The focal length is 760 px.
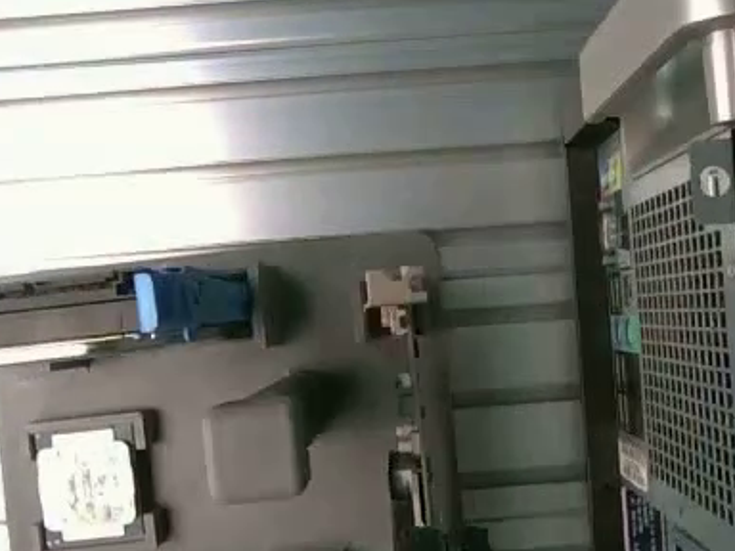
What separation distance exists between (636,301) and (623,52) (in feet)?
0.334

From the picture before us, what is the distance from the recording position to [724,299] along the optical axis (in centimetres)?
22.3

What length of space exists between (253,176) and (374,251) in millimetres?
70

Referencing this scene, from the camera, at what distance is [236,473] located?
0.223m

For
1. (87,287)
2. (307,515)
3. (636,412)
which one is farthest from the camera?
(307,515)

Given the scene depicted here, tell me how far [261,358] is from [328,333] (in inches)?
1.33

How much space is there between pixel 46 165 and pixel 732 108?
310 mm

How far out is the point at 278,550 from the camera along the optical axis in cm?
35.6

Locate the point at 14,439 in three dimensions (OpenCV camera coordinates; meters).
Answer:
(-0.169, 0.079, 0.365)

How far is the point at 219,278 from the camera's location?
277 millimetres

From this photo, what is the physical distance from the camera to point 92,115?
1.241 ft

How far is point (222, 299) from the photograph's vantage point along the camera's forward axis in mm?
273

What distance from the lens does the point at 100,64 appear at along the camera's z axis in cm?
38.0

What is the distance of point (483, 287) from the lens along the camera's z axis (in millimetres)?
365

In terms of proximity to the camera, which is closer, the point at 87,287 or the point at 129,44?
the point at 87,287

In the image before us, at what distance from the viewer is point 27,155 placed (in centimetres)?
37.9

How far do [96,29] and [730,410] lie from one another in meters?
0.332

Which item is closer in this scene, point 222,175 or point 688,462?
point 688,462

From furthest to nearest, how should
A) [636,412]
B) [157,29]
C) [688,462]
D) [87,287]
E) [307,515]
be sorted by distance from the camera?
[157,29], [307,515], [636,412], [688,462], [87,287]

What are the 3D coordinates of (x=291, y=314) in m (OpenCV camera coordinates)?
(-0.036, 0.019, 0.362)

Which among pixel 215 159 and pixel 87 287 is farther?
pixel 215 159

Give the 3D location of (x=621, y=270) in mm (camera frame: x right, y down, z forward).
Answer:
(111, -2, 324)

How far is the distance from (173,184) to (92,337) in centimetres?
17.1
